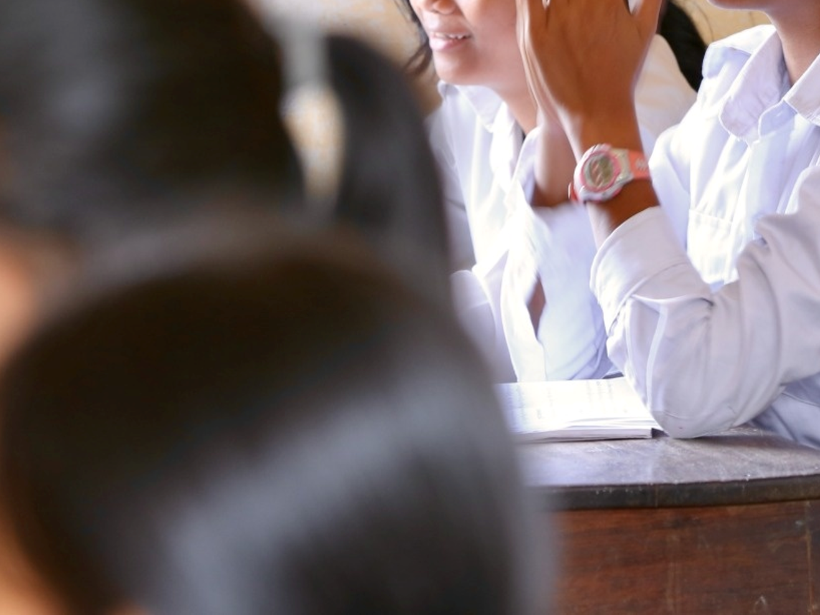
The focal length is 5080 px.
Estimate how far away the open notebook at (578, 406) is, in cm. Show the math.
Edge pixels: (504, 412), (646, 407)
True span ~ 9.4 cm
Span in pixels = sqrt((646 - 504)**2 + (412 - 407)**2) = 142 px
Distance from the camera = focal length * true span / span in pixels = 5080 * 9.4 / 142 = 336.3 cm
